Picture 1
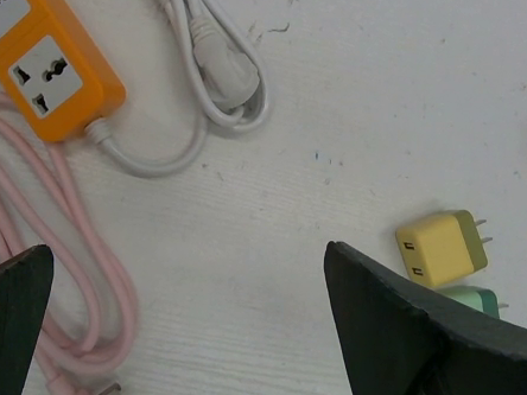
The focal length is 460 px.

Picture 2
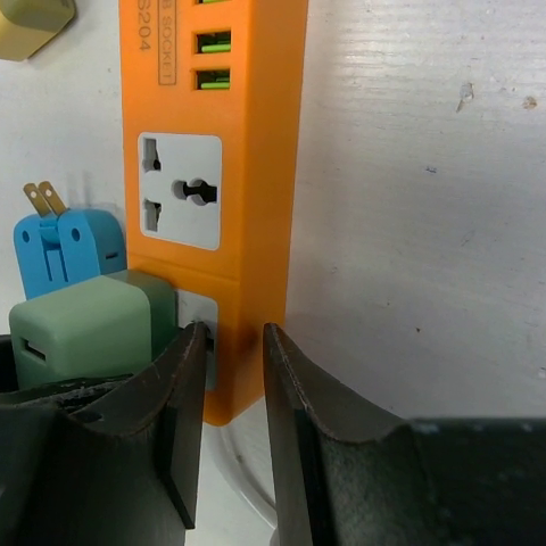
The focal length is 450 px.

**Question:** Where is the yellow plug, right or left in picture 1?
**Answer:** right

